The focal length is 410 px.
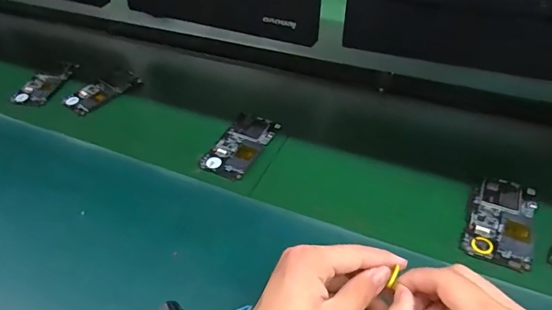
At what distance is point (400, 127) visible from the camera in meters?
0.709

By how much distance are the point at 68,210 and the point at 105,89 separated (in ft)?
0.908

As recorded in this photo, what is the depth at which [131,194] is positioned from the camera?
0.497 meters

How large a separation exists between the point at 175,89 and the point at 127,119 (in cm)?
10.6

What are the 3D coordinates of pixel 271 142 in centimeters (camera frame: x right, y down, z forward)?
(-0.7, -1.8, 57.9)

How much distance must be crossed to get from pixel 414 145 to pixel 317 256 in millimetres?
463

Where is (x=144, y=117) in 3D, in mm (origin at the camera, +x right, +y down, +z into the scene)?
(-232, -65, 724)

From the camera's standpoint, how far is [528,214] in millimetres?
472

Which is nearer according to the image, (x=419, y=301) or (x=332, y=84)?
(x=419, y=301)

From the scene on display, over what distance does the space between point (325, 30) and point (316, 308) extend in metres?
0.625

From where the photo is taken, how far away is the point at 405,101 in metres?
0.708

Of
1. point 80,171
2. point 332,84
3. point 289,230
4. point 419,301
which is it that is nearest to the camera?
point 419,301

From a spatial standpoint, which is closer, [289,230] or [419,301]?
[419,301]

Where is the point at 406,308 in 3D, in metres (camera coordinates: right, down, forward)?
(0.092, 0.109, 0.292)

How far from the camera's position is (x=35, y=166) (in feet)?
1.707

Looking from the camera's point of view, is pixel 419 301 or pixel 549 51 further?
pixel 549 51

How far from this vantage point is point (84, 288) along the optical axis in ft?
1.379

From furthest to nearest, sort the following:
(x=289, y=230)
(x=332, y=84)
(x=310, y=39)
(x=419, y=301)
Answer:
(x=332, y=84)
(x=310, y=39)
(x=289, y=230)
(x=419, y=301)

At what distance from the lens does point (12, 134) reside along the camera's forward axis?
0.546 m

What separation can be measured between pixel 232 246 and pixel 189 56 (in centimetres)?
44.3

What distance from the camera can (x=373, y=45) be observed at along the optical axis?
610 millimetres

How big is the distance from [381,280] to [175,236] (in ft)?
0.783

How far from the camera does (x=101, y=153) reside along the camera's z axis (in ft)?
1.777
